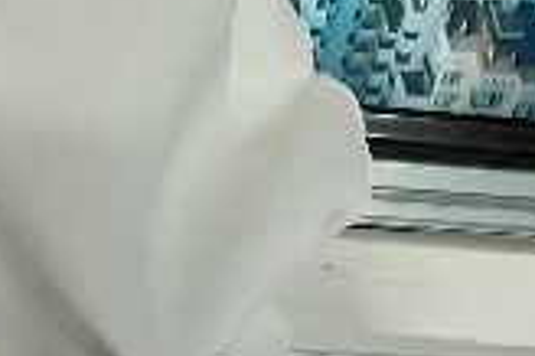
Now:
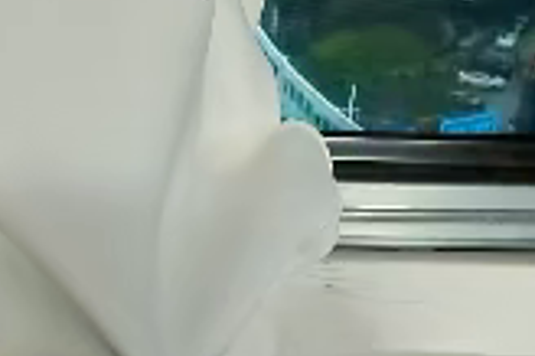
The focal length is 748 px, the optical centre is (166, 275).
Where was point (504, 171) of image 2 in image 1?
[519, 156]
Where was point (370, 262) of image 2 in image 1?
[373, 243]
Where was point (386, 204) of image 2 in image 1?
[396, 183]
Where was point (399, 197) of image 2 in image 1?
[410, 177]
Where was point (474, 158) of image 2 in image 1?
[491, 141]
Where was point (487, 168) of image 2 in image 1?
[503, 152]
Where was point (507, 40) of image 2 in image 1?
out of view
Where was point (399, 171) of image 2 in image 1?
[413, 150]
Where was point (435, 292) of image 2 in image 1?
[437, 277]
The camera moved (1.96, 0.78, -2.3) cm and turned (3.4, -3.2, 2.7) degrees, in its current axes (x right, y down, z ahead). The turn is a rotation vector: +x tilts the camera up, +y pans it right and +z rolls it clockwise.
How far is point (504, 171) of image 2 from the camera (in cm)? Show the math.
In image 1: (519, 156)
Lens distortion: small
With the camera's turn undone = (519, 156) rotated by (-3.4, 3.2, -2.7) degrees = (563, 181)
Shift in x = 563 - 504 = 59 px
Pixels from centre = 563 - 166 = 397 px
Depth = (focal length * move right - pixels from centre * move ahead) / shift = (748 * 1.96 - 397 * (-2.3)) / 59 = (1466.08 - (-913.1)) / 59 = 2379.18 / 59 = 40.3 cm
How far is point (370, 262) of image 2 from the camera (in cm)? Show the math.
In image 1: (373, 243)
Lens distortion: small
With the camera's turn undone = (373, 243) rotated by (-3.4, 3.2, -2.7) degrees = (418, 276)
Shift in x = 418 - 370 = 48 px
Pixels from centre = 418 - 166 = 252 px
Depth = (focal length * move right - pixels from centre * move ahead) / shift = (748 * 1.96 - 252 * (-2.3)) / 48 = (1466.08 - (-579.6)) / 48 = 2045.68 / 48 = 42.6 cm
